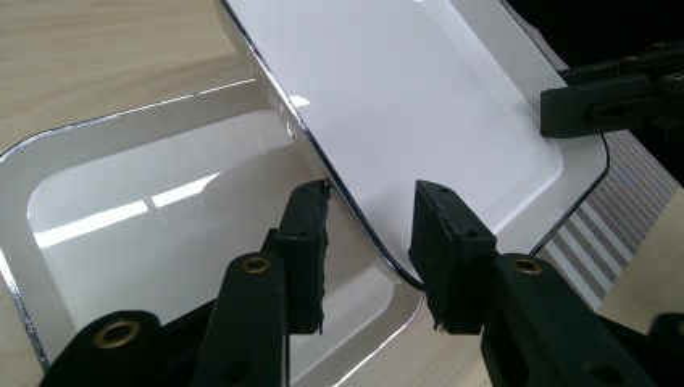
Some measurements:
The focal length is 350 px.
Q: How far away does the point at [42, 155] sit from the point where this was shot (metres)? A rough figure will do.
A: 0.15 metres or so.
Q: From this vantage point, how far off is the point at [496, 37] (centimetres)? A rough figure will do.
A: The camera is 18 centimetres from the point at [496, 37].
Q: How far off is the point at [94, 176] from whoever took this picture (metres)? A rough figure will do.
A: About 0.16 metres.
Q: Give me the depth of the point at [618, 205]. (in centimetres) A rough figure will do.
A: The point at [618, 205] sits about 31 centimetres away.
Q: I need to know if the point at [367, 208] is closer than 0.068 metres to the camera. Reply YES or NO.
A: NO
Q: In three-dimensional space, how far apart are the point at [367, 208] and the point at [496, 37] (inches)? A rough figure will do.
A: Best guess: 5 inches.
